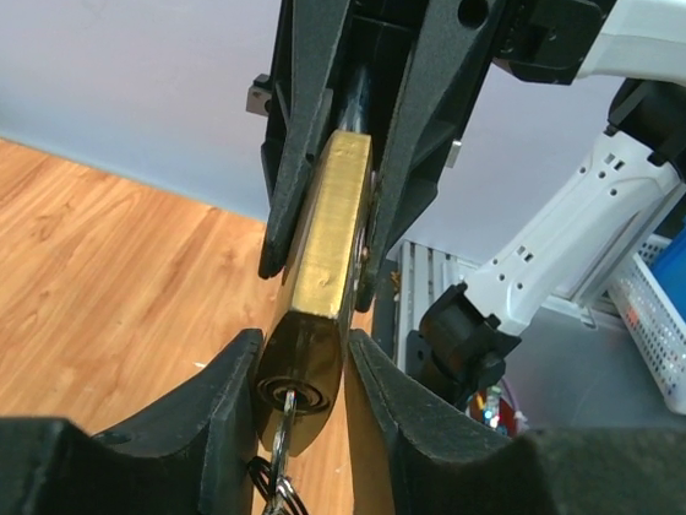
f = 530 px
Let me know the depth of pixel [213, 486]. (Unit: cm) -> 6.8
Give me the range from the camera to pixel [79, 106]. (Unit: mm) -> 788
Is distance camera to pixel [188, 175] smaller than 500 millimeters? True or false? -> false
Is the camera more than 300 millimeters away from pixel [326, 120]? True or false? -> false
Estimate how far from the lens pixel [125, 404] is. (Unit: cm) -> 48.4
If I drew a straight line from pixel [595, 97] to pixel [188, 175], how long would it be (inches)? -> 23.4
